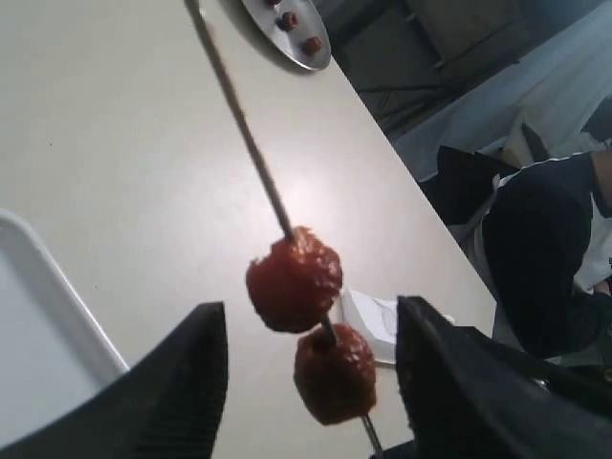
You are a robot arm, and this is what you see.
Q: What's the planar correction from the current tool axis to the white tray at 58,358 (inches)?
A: Left 5.9 inches / down 4.4 inches
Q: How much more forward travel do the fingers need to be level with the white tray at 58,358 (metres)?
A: ~0.134 metres
